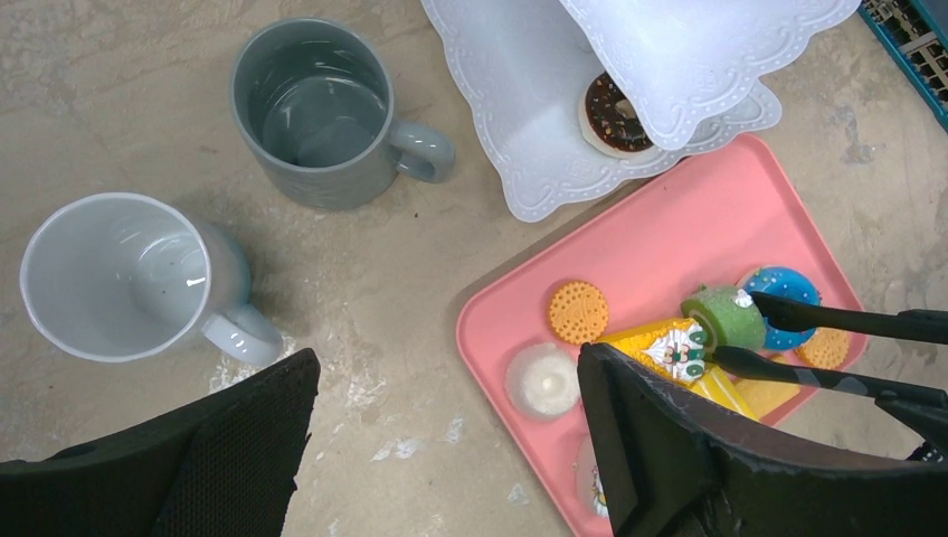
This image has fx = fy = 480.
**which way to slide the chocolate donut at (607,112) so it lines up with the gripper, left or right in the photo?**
left

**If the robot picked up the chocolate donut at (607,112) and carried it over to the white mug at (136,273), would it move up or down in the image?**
down

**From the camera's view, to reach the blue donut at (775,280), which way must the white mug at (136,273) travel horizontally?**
right

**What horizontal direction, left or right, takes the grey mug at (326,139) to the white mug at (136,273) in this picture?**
left

